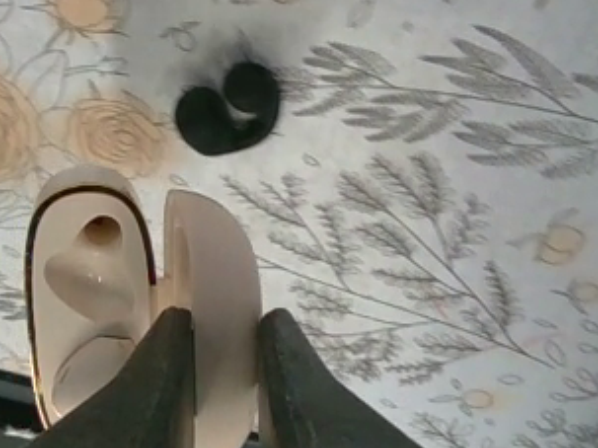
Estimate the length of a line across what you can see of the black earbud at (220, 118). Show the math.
True size ≈ 2.7 cm
Endpoints: (182, 138), (280, 87)
Size in the image = √((280 − 182)² + (138 − 87)²) = 110 px
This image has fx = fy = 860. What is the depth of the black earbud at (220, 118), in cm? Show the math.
Distance = focal length × true size / size in the image = 860 × 2.7 / 110 = 21.1 cm
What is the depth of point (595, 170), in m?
0.206
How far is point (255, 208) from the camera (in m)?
0.235
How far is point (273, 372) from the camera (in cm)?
11.2
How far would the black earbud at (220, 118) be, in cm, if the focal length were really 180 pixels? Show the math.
Distance = focal length × true size / size in the image = 180 × 2.7 / 110 = 4.4 cm
